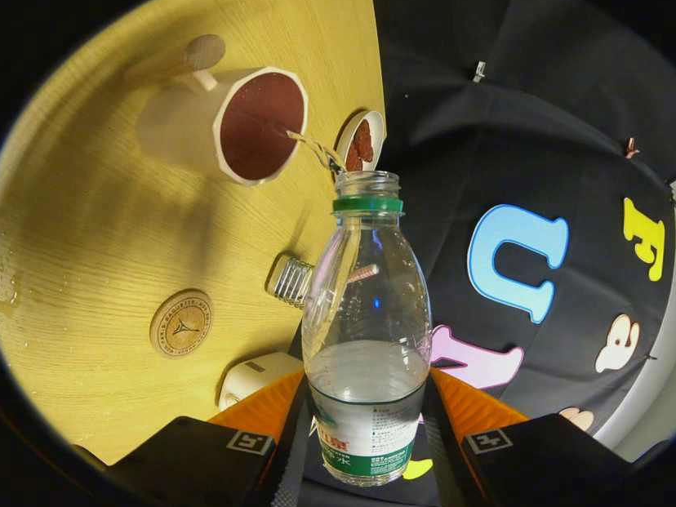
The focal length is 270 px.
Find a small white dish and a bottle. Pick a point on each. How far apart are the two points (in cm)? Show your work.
Small white dish: pixel (368, 115), depth: about 47.8 cm
Bottle: pixel (368, 319), depth: about 10.1 cm
Offset across the image: about 36.8 cm
Depth offset = 47.8 - 10.1 = 37.7 cm
Total distance = sqrt(offset across the image^2 + depth offset^2) = sqrt(36.8^2 + 37.7^2) = 52.7 cm
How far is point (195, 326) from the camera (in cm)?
26.8
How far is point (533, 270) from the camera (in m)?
0.642
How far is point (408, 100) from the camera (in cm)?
77.0
